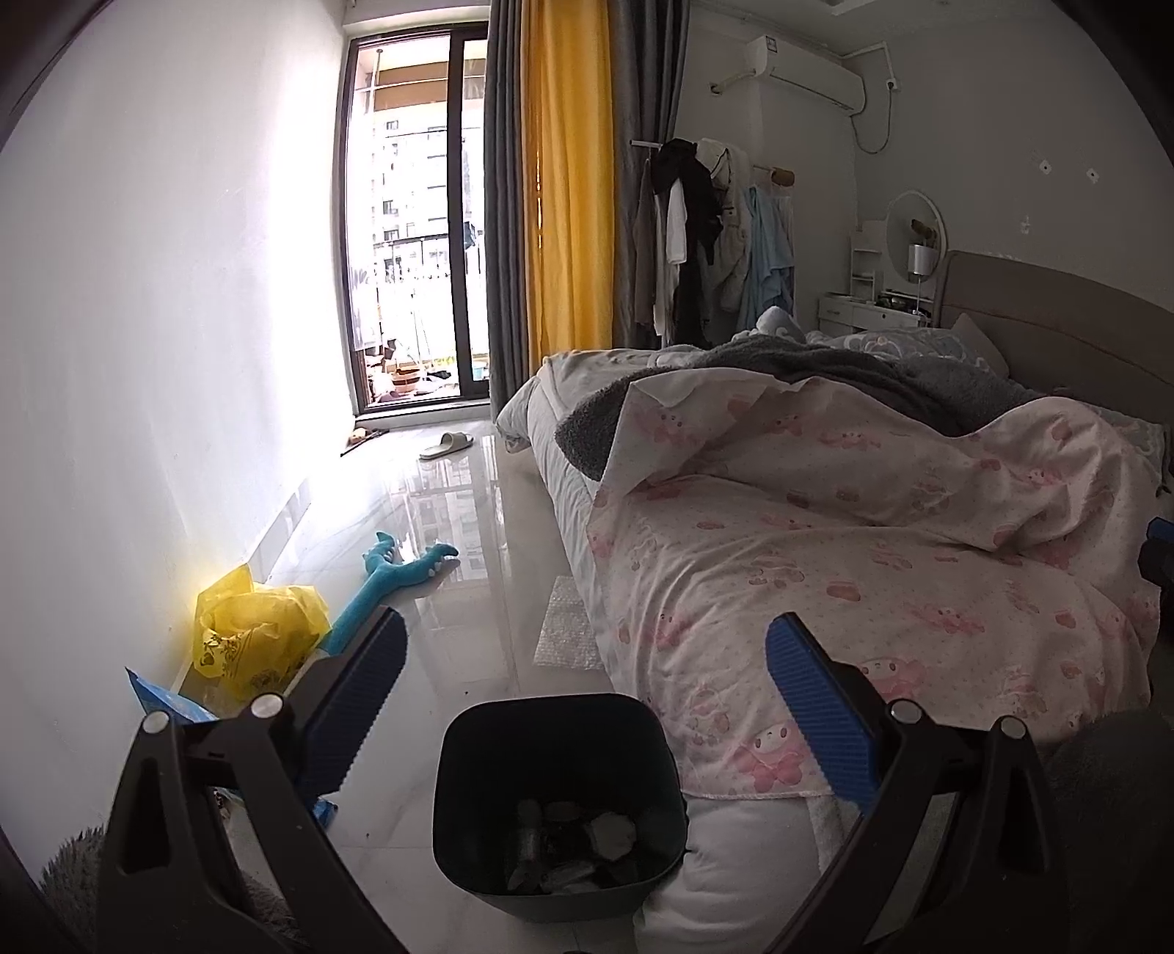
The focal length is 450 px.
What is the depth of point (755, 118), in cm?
176.1
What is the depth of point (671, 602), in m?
0.401
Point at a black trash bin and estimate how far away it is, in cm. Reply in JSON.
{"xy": [558, 793], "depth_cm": 51.4}
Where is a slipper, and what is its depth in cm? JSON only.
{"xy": [446, 445], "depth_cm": 185.5}
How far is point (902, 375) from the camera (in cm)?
55.4
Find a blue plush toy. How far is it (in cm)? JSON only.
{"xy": [400, 580], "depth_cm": 102.2}
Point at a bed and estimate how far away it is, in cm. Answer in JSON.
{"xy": [844, 529], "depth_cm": 40.3}
